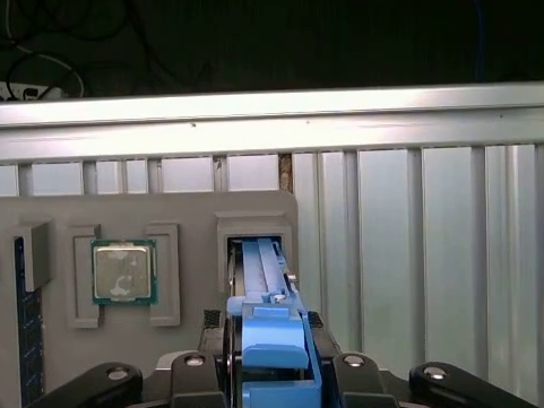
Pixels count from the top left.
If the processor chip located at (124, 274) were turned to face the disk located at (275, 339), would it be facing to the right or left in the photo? right
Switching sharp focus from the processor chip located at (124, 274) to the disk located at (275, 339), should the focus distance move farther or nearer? nearer
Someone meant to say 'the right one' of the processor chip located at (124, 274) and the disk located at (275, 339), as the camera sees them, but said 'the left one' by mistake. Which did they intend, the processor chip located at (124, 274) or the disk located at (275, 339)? the disk
